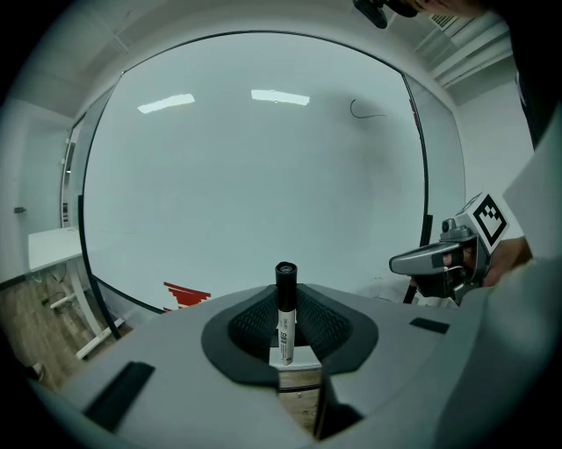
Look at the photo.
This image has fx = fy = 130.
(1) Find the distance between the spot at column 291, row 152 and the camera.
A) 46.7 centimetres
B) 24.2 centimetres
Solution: B
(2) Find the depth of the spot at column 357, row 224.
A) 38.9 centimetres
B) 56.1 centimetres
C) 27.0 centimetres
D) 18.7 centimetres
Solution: C
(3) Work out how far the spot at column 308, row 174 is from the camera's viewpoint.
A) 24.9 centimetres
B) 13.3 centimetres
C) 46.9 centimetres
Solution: A
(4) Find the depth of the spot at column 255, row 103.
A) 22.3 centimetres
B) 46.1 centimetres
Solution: A
